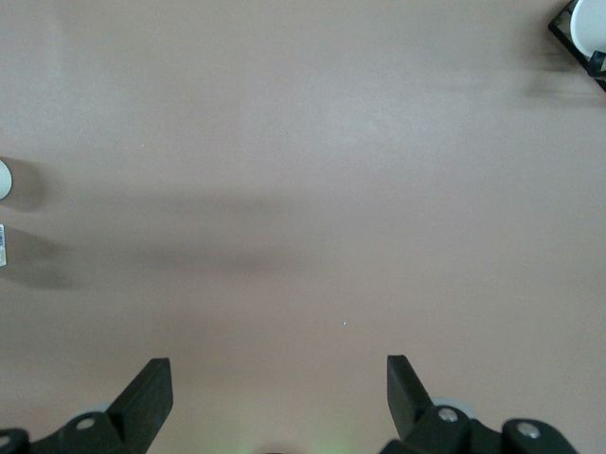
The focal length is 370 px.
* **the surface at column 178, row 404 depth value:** 68.4 centimetres
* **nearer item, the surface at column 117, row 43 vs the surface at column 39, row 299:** the surface at column 117, row 43
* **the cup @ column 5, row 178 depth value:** 58.3 centimetres
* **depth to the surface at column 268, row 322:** 64.4 centimetres
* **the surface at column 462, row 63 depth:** 54.9 centimetres
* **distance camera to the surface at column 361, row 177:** 58.9 centimetres
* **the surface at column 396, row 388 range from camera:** 13.3 centimetres
